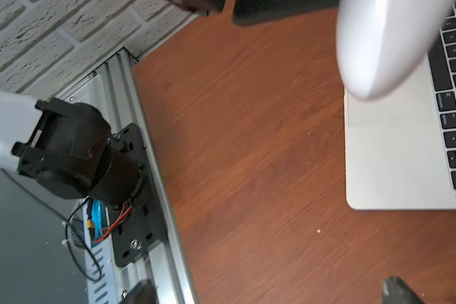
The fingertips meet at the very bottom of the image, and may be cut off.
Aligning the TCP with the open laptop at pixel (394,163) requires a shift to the right.
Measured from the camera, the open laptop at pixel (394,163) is 308 millimetres away.
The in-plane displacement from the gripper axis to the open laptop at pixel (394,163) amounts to 120 millimetres right and 83 millimetres down.
